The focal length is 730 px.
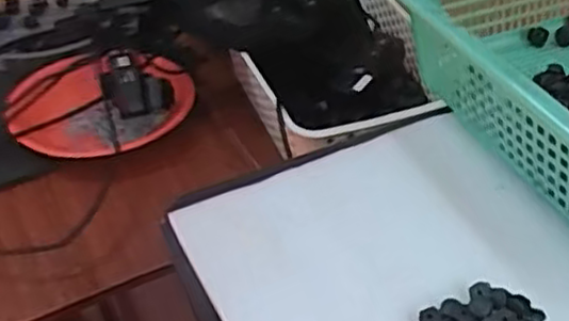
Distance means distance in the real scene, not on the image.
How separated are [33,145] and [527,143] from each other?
1.942ft

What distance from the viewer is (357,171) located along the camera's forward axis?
50.9 centimetres

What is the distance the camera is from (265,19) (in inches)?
33.47

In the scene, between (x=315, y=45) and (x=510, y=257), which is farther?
(x=315, y=45)

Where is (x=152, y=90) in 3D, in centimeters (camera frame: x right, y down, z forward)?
(-14.8, -8.3, 90.7)

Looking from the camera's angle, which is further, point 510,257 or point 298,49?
point 298,49

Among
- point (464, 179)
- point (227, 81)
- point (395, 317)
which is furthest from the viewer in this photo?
point (227, 81)

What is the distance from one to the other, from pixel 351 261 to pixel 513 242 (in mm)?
104

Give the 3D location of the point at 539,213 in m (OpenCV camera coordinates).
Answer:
(0.168, 0.036, 0.463)

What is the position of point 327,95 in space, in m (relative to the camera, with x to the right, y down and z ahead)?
(0.049, -0.072, 0.815)

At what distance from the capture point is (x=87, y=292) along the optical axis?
0.721 m

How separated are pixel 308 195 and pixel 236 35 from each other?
0.365m

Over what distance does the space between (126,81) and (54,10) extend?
0.312m

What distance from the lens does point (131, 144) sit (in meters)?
0.835

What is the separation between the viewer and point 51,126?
87.3 cm

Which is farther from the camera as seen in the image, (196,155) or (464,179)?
(196,155)

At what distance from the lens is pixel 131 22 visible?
0.827 m

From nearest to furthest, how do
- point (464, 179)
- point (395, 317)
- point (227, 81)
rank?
point (395, 317)
point (464, 179)
point (227, 81)

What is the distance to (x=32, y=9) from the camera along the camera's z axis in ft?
3.565

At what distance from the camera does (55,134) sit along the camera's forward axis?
877mm

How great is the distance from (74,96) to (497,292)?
1.968 ft

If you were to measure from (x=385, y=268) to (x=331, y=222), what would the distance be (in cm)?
5.0

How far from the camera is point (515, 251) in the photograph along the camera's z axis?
0.445 meters
